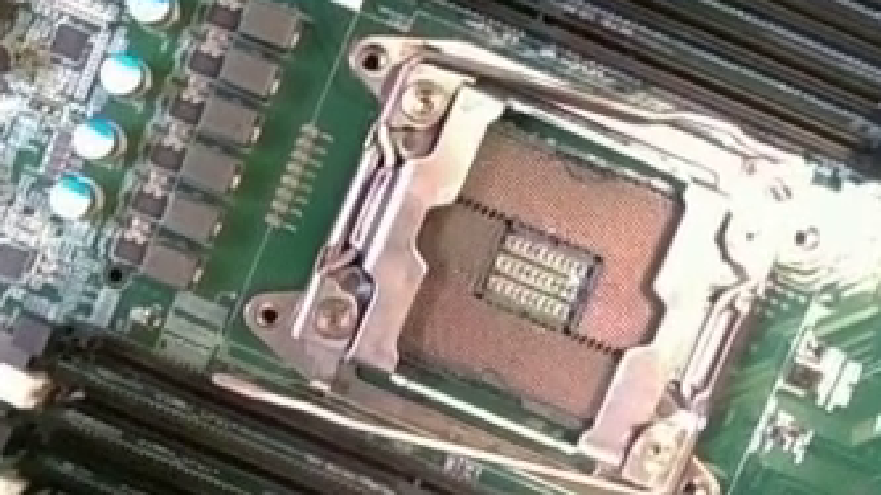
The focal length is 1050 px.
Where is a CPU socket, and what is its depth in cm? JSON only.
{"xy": [533, 289], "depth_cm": 21.0}
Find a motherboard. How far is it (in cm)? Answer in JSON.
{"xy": [355, 149], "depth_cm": 21.1}
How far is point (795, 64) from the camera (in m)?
0.203
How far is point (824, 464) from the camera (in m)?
0.209
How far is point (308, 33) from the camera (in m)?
0.210
